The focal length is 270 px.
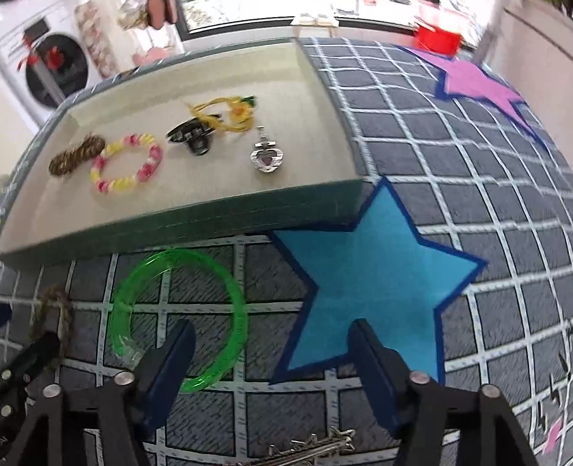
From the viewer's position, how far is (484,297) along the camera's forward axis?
122 millimetres

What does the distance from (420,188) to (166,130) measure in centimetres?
20.5

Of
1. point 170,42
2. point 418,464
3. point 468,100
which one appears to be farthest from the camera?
point 170,42

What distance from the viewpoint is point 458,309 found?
4.75 inches

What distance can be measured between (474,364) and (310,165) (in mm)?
154

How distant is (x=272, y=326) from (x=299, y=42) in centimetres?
25.1

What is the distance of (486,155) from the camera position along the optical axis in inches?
6.94

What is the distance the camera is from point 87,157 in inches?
7.53

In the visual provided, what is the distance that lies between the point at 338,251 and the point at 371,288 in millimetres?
27

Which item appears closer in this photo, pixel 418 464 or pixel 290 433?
pixel 418 464

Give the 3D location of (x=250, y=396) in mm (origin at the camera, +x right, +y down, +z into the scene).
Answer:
(-16, 75, 107)

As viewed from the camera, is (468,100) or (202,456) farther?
(468,100)

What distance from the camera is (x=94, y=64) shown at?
3.757ft

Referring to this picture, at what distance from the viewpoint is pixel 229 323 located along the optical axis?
0.413 feet

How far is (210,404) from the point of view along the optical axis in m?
0.105

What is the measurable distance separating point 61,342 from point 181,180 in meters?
0.140

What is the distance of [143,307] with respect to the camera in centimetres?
13.2

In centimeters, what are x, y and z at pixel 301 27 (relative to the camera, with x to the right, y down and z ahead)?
(11.5, -128.2, 132.4)

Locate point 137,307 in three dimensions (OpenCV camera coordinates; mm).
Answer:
(-84, 41, 132)

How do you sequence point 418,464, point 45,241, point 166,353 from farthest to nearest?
point 45,241, point 166,353, point 418,464

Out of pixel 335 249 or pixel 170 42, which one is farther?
pixel 170 42

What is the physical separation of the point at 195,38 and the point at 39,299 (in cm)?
201.8

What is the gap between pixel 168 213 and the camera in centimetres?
12.1
